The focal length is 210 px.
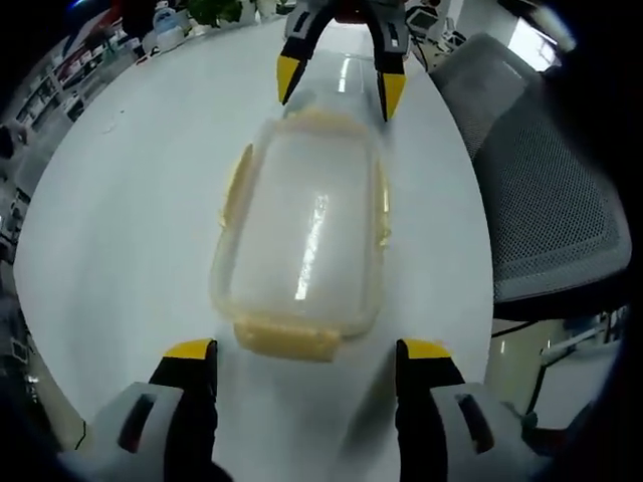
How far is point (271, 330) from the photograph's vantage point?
12.6 centimetres

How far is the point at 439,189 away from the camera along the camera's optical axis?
170mm

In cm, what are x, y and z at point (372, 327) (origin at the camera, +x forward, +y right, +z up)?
(12.9, 3.7, -5.6)

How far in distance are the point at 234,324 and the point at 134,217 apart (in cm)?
15.0

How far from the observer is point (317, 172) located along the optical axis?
168 mm

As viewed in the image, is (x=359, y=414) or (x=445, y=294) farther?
(x=445, y=294)

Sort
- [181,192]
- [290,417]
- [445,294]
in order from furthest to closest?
[181,192]
[445,294]
[290,417]

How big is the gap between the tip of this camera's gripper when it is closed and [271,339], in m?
0.03

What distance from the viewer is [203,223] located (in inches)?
5.93

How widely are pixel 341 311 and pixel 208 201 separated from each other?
0.13 meters

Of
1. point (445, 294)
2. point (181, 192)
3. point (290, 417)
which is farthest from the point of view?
point (181, 192)

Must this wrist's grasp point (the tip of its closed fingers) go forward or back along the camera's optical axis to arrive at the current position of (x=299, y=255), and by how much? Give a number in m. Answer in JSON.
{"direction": "forward", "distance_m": 0.020}

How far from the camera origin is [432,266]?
0.474 ft

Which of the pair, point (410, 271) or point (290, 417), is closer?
point (290, 417)

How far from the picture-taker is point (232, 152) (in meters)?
0.18

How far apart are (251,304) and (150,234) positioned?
0.12 m

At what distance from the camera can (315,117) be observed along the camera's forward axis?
19.4 centimetres

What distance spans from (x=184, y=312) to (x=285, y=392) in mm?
90

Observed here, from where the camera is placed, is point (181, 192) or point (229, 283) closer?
point (229, 283)

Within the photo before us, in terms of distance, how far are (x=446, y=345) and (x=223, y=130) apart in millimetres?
285

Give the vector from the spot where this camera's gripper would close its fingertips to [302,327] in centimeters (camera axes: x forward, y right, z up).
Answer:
(0.4, -0.6, -0.4)

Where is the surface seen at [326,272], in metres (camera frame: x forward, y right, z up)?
(0.141, 0.006, -0.020)

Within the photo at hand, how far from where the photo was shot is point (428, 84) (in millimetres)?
255

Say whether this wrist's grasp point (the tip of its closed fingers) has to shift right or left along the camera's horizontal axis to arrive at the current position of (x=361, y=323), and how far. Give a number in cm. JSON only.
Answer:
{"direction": "right", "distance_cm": 3.2}

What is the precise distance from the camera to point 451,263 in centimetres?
14.6

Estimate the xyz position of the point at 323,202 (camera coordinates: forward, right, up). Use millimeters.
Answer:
(159, 5, 30)

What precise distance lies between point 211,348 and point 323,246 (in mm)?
96
